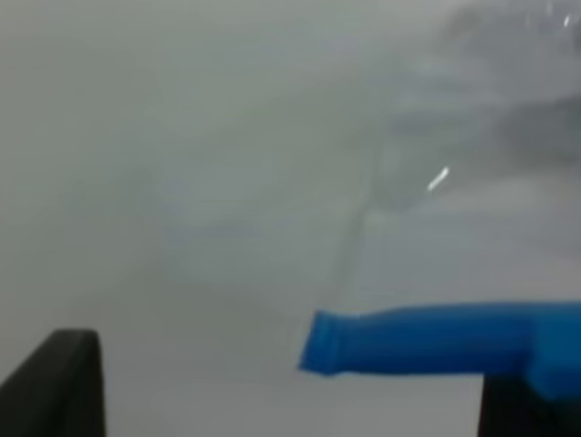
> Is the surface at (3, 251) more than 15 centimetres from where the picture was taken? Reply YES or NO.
YES
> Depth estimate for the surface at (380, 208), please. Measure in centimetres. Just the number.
21.6
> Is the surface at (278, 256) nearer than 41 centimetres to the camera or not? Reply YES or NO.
YES
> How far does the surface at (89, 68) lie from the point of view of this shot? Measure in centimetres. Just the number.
24.5
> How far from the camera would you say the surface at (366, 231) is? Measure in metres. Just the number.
0.213
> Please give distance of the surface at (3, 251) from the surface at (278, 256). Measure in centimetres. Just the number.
6.8
